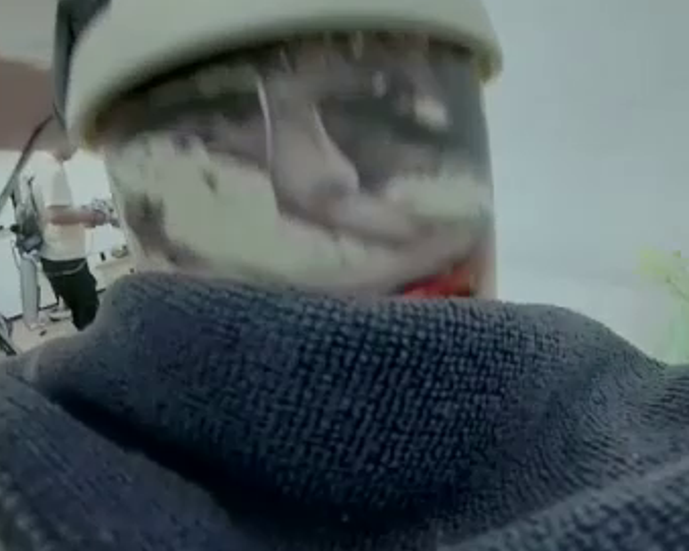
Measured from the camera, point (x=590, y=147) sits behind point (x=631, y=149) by 4 centimeters.
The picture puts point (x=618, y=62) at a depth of 18 centimeters.
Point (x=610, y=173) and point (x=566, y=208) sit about 7 centimeters from each other.
